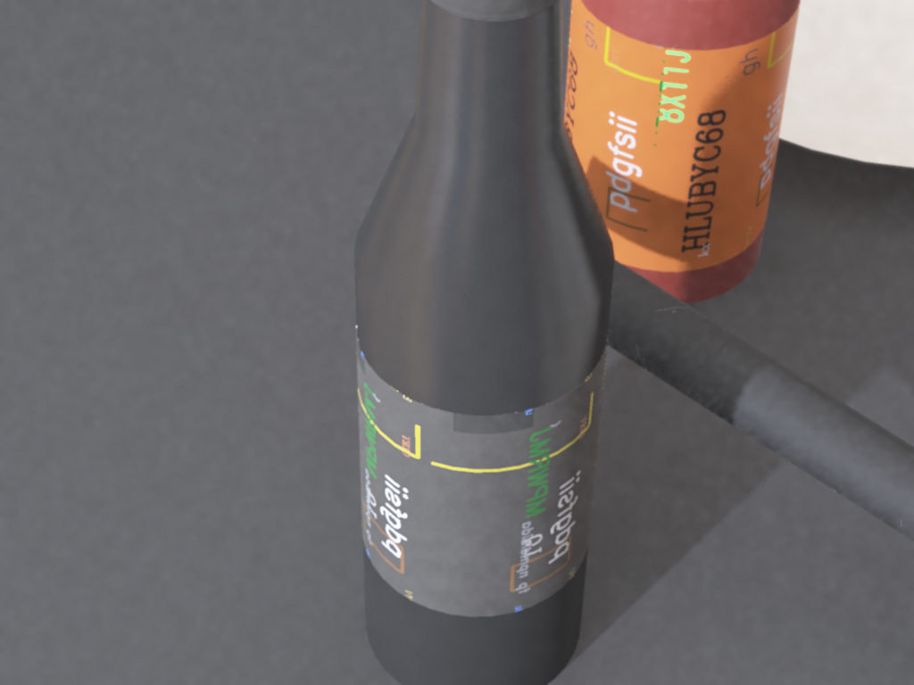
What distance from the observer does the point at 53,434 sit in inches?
24.23

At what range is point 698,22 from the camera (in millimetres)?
580

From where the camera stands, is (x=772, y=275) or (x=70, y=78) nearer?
(x=772, y=275)

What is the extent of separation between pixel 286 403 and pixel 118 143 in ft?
0.459

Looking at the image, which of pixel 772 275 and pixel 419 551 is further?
pixel 772 275

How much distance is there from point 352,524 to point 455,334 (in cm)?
15.5

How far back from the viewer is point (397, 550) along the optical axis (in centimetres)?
51.3

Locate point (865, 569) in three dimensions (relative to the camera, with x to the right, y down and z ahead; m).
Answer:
(0.116, 0.065, 0.583)

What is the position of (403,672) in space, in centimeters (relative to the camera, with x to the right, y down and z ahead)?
(-1.4, 8.8, 54.8)

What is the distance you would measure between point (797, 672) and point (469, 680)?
0.299 ft

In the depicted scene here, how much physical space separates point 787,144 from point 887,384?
11.7cm

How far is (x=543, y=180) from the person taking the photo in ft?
1.438

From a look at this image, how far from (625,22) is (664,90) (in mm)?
24

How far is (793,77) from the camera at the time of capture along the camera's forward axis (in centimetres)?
73.7

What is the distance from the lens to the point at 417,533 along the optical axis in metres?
0.503

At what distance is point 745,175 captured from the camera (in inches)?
24.75

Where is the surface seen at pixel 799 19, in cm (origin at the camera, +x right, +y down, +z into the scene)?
(12.7, -12.0, 76.2)

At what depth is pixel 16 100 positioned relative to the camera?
72.8 centimetres

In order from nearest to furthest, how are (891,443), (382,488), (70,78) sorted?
(382,488)
(891,443)
(70,78)

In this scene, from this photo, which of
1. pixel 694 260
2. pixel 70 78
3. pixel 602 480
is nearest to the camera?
pixel 602 480

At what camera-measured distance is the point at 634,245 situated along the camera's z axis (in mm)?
643

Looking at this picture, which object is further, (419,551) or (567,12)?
(567,12)

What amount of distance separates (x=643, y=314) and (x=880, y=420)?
0.102m
